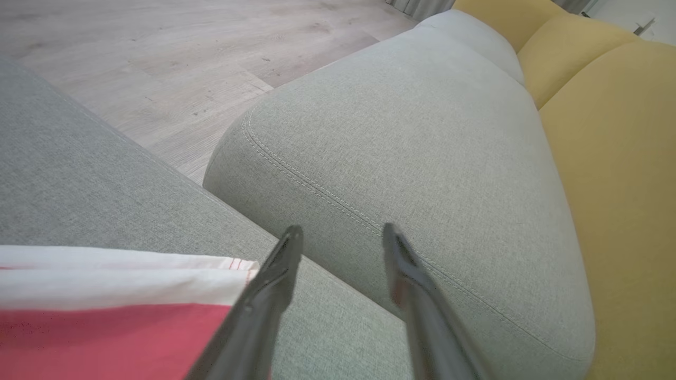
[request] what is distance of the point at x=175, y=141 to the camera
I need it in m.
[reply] I'd say 0.656 m.
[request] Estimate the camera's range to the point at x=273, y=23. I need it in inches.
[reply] That's 50.5 in.
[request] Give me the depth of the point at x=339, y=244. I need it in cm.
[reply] It's about 29.4 cm away.
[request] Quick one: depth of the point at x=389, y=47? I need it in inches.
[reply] Depth: 23.8 in.
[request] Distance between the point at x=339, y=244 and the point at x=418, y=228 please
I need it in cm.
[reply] About 9.0 cm apart.
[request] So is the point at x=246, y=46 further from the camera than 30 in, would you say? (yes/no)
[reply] yes
